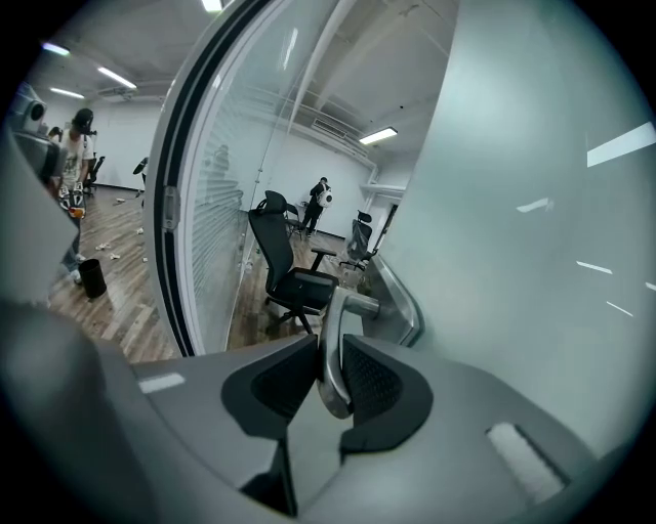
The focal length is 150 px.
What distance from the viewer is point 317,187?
10.706 ft

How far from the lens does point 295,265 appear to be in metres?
2.285

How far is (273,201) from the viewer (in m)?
1.001

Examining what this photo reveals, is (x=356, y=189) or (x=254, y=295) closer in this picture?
(x=254, y=295)

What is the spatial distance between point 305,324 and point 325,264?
1553 mm

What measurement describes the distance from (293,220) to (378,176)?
2710 millimetres

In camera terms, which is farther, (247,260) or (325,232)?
(325,232)

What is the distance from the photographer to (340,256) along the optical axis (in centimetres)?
325.5

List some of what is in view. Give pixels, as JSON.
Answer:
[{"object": "handle", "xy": [333, 348]}, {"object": "door", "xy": [532, 256]}]

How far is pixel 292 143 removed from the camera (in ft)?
10.080

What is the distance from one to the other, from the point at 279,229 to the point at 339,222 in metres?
3.299

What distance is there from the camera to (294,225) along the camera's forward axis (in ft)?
10.458

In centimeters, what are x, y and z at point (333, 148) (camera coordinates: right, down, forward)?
(5.8, -277.8, 342.7)

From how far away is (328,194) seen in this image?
128.00 inches

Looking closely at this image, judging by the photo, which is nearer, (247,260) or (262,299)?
(262,299)

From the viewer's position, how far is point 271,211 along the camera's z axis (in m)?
1.022

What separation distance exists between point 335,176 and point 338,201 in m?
0.658

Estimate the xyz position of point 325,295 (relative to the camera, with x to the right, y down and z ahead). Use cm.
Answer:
(-4.3, 27.2, 111.7)
